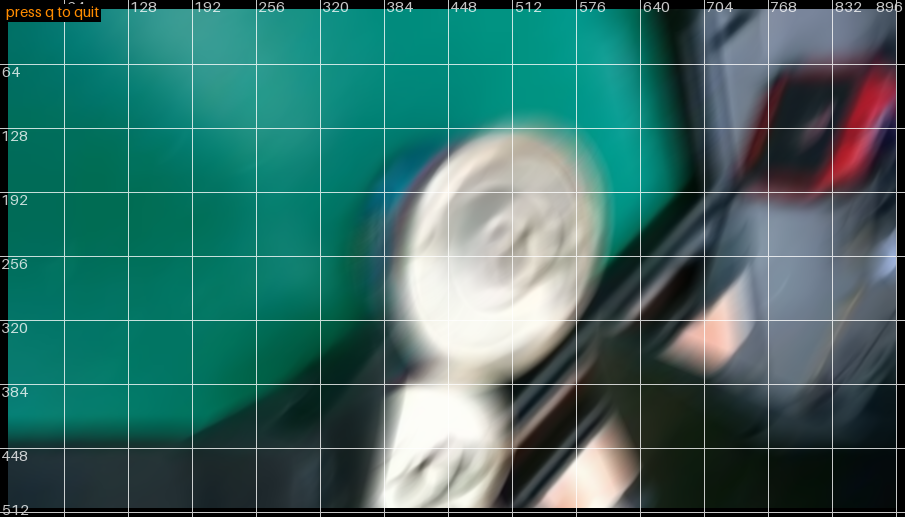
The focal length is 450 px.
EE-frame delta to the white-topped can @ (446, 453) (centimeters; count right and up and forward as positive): (-1.4, -6.4, 2.7)
